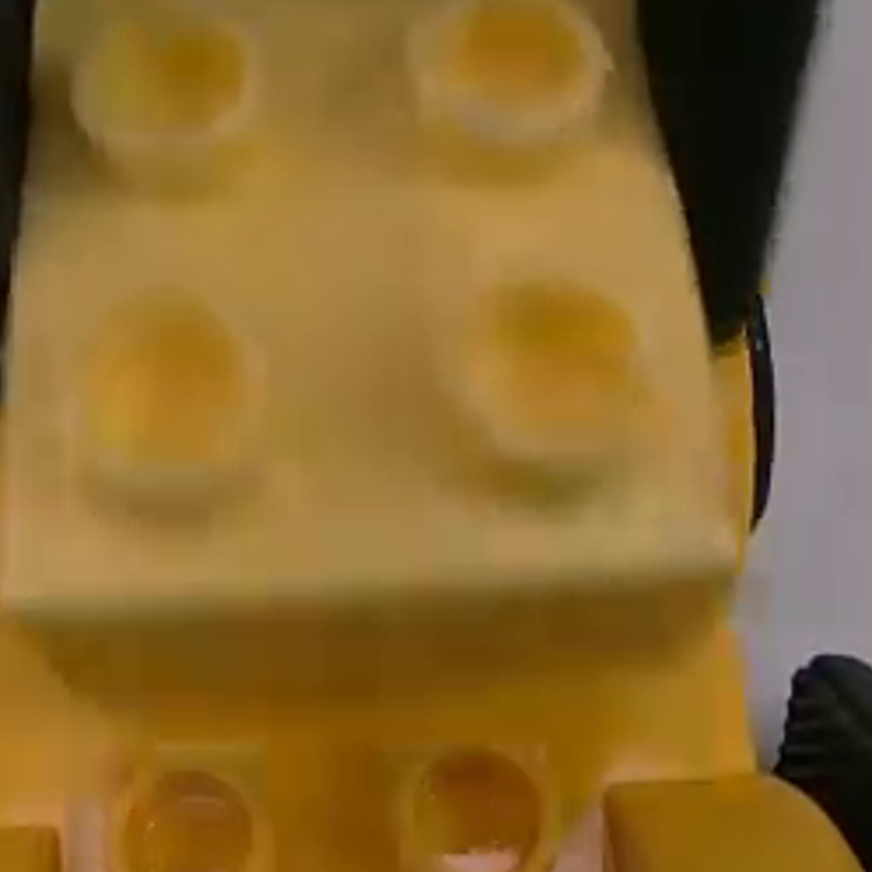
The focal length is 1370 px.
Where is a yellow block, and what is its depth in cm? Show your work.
Location: (365, 411)
Edge pixels: (13, 328), (694, 285)
Apparent size = √((694 - 13)² + (328 - 285)²) = 682 px
Physical size ≈ 3.5 cm
Depth = focal length × physical size / apparent size = 1370 × 3.5 / 682 = 7.0 cm
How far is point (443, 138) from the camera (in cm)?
7.3
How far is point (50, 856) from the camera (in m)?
0.074
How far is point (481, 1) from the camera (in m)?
0.074
